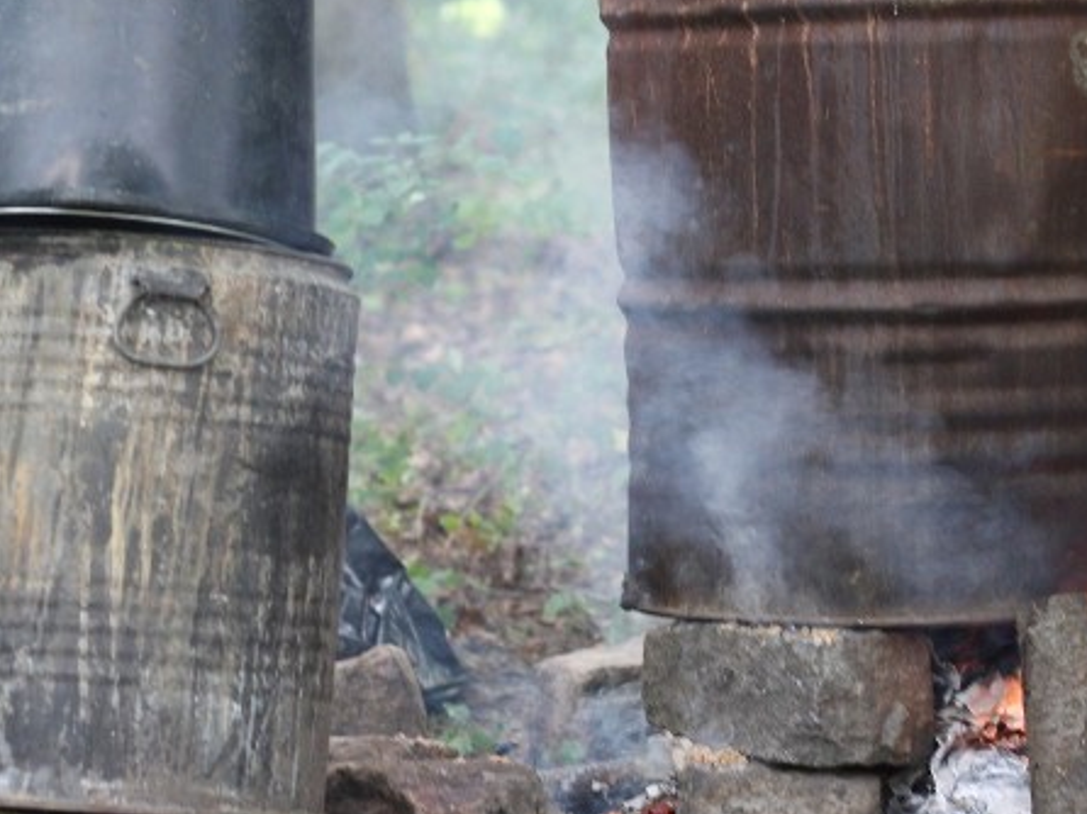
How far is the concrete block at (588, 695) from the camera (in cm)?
460.5
